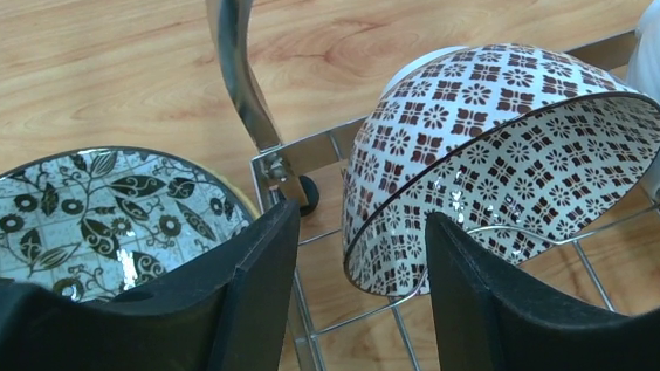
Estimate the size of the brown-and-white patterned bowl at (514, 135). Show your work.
Real size ≈ 9.8 cm
Edge pixels: (344, 201), (657, 104)
Size in the image = √((657 − 344)² + (201 − 104)²) = 328 px
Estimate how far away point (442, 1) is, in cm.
31.6
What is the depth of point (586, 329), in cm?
4.4
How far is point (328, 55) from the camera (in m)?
0.30
